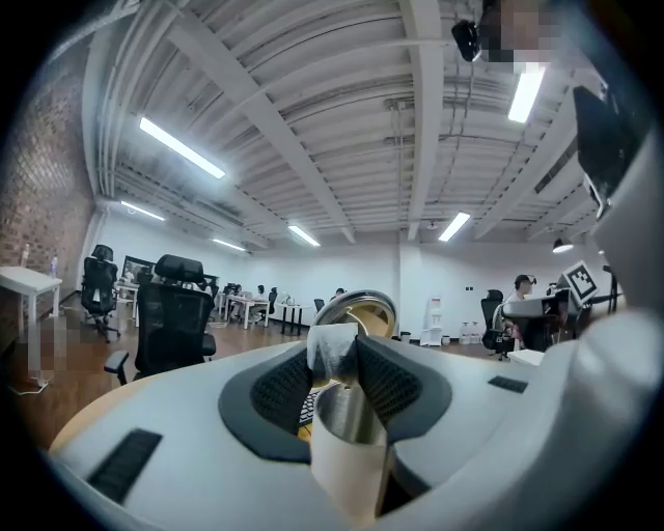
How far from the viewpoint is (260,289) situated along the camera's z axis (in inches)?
171.51

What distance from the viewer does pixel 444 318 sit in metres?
3.38

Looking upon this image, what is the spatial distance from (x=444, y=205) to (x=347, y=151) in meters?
2.35

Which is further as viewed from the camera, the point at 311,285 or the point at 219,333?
the point at 311,285

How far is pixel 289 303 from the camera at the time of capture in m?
3.64

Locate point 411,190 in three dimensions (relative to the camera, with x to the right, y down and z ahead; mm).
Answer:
(1372, -1305, 2470)

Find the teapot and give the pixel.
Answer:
[350, 412]

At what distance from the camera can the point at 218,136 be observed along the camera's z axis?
1437 millimetres

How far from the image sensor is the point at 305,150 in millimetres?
1840

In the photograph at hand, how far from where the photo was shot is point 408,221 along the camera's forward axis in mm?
3437

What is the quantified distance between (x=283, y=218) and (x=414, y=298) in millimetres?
3829

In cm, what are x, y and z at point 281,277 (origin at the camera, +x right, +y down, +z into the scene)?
(-159.9, 41.9, 465.9)

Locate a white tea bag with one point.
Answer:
(328, 342)

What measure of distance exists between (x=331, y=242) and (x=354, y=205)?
5.283ft

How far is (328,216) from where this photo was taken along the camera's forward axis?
3602 millimetres

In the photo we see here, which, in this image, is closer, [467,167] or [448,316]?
[467,167]

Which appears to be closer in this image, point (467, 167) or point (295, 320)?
point (467, 167)

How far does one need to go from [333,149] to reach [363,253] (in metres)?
2.86

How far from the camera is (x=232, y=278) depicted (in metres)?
4.42
